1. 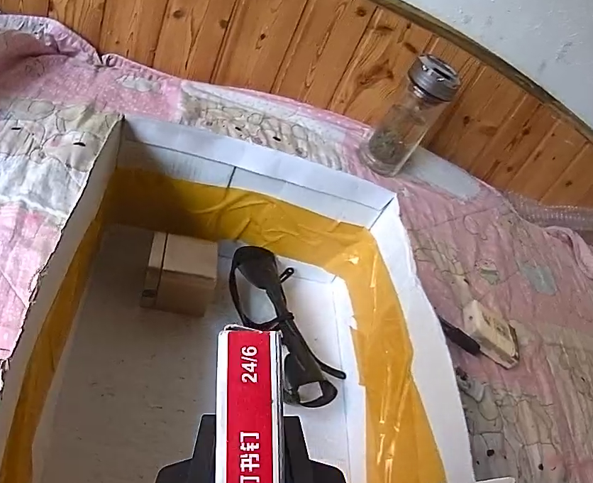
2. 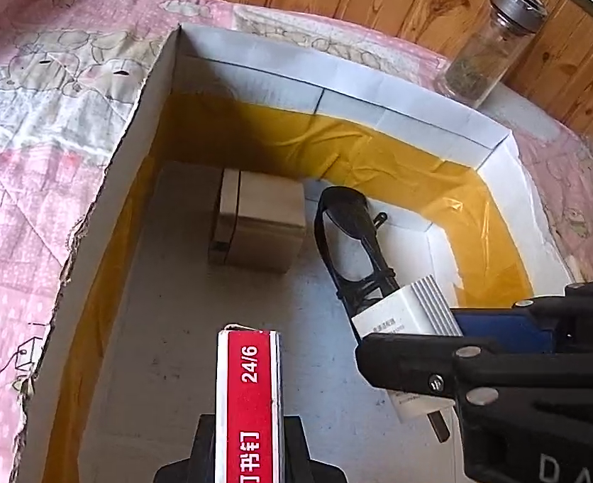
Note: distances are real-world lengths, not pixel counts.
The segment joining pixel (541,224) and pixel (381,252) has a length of 4.2in.
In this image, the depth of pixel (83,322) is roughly 5.4in.
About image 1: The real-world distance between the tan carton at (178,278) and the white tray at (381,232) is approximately 6.6in.
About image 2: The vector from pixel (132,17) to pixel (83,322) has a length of 17.2in.
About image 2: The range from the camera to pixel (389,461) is 9.1in.
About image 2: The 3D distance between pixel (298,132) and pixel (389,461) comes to 8.4in.
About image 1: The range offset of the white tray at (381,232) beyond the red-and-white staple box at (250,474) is 10.9in.
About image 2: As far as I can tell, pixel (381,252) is 11.4in from the camera.
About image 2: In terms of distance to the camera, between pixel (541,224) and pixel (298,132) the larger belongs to pixel (298,132).
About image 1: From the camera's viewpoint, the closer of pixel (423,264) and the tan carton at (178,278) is the tan carton at (178,278).
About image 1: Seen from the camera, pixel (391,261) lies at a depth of 13.1in.
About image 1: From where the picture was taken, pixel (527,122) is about 26.2in away.
